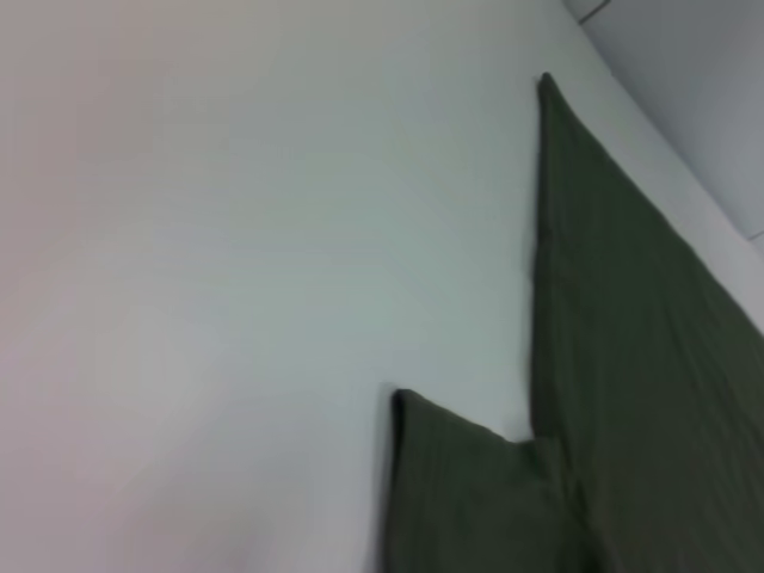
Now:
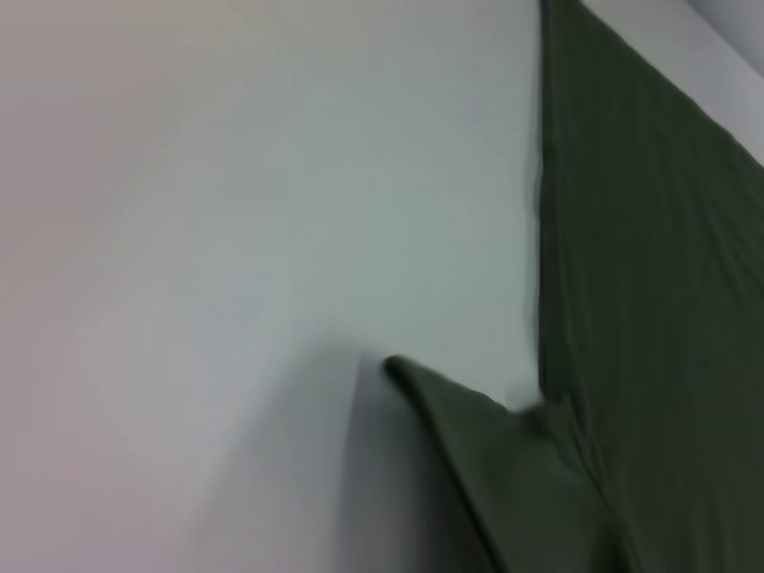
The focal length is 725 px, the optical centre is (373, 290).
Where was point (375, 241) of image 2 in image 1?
[401, 273]
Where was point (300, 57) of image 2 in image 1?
[348, 109]
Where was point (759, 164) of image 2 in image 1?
[714, 277]
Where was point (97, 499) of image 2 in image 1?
[173, 435]
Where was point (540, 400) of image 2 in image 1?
[531, 435]
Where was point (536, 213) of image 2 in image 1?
[531, 278]
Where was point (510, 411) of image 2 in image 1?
[507, 441]
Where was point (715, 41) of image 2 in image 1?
[681, 167]
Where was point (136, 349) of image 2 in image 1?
[210, 318]
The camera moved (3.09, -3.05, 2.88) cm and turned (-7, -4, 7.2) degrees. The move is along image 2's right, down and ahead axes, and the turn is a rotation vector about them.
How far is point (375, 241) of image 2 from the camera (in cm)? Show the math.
Same point in image 1: (401, 273)
Lens distortion: small
With the camera's turn undone = (401, 273) rotated by (7, 4, -7.2) degrees = (444, 177)
Shift in x = 444 − 375 = 69 px
Pixels from centre = 444 − 373 = 71 px
Depth = (focal length × move right − pixels from centre × move ahead) / shift = (725 × 3.09 − 71 × 2.88) / 69 = (2240.25 − 204.48) / 69 = 2035.77 / 69 = 29.5 cm
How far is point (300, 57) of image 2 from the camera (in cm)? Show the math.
Same point in image 1: (348, 109)
Lens distortion: small
With the camera's turn undone = (348, 109) rotated by (7, 4, -7.2) degrees = (370, 13)
Shift in x = 370 − 300 = 70 px
Pixels from centre = 370 − 373 = -3 px
Depth = (focal length × move right − pixels from centre × move ahead) / shift = (725 × 3.09 − (-3) × 2.88) / 70 = (2240.25 − (-8.64)) / 70 = 2248.89 / 70 = 32.1 cm
